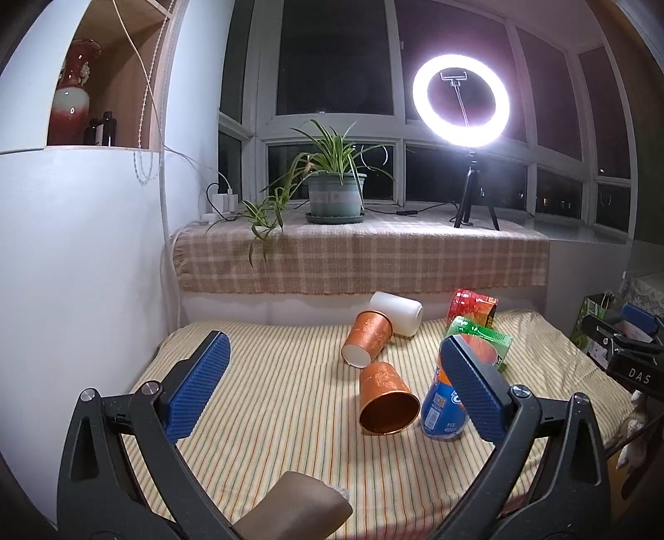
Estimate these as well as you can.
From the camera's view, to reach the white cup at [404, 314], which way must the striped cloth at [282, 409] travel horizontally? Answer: Right.
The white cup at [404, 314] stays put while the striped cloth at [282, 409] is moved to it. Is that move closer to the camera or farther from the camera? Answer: Farther.
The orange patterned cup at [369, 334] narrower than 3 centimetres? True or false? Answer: False.
